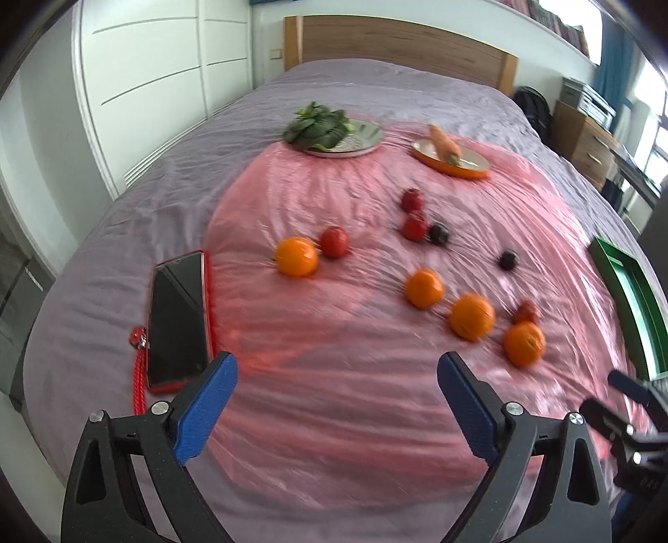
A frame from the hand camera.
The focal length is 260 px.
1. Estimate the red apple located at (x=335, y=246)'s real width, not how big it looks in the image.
30 mm
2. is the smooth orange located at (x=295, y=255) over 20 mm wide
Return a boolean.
True
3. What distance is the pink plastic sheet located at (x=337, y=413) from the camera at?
169 mm
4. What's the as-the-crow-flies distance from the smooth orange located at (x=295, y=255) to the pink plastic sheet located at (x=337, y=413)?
145 mm
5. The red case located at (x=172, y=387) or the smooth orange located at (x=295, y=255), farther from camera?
The smooth orange
